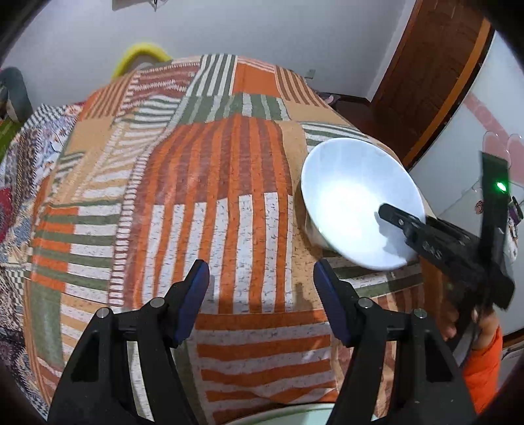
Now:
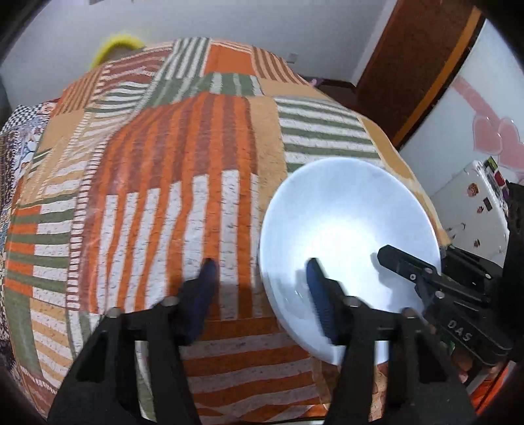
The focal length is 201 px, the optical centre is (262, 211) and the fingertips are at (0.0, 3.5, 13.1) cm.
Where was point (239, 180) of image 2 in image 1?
[278, 200]
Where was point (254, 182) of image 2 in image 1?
[290, 202]
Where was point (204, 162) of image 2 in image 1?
[247, 183]
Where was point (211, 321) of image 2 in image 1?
[253, 314]
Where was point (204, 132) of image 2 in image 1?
[244, 155]
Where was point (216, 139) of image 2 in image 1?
[256, 163]
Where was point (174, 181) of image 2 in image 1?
[220, 198]
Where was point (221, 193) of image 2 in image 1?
[264, 210]
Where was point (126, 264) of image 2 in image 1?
[177, 267]
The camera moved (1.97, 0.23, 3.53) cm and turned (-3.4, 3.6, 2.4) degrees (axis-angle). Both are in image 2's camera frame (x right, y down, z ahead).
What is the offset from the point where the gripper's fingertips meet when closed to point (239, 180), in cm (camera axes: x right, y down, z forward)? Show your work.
In image 1: (278, 200)
Lens distortion: small
Without the rotation = (278, 200) rotated by (3.4, -3.6, -2.4) degrees = (265, 188)
Disparity in x = 265 - 239 = 26 px
Pixels from centre = 265 - 262 = 3 px
Depth = (focal length * move right - pixels from centre * move ahead) / disparity = (201 * 1.97 - 3 * 3.53) / 26 = (395.97 - 10.59) / 26 = 385.38 / 26 = 14.8 cm
Right of the camera = (x - centre x) * depth / focal length = (239 - 262) * 14.8 / 201 = -1.7 cm
Down from the camera = (y - centre y) * depth / focal length = (180 - 211) * 14.8 / 201 = -2.3 cm
Offset = (right, down, depth) - fingertips = (-1.7, -2.3, 14.8) - (0.0, 3.5, 13.1) = (-1.7, -5.8, 1.7) cm
Between the fingers? no
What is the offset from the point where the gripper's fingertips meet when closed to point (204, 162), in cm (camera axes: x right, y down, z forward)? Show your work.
In image 1: (247, 183)
Lens distortion: too large to triangulate
Depth by eye ~ 15.8 cm
Right of the camera ~ -4.8 cm
Down from the camera ~ -4.0 cm
Offset = (right, down, depth) - fingertips = (-4.8, -4.0, 15.8) - (0.0, 3.5, 13.1) = (-4.8, -7.5, 2.7) cm
Between the fingers? no
